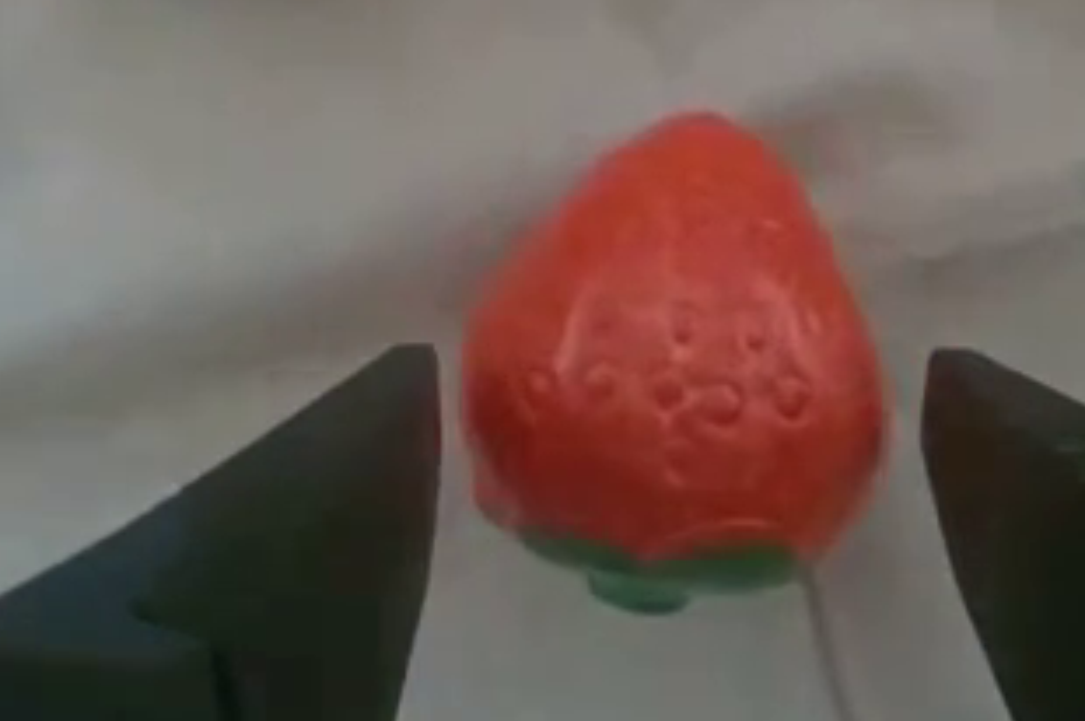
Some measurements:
Input: Planning a pinch grasp on the strawberry seen at 677,369: how wide is it (centimeters)? Just the number.
Output: 4.3
Input: Depth reading at the strawberry seen at 677,369 (centimeters)? Just the number.
Output: 10.6
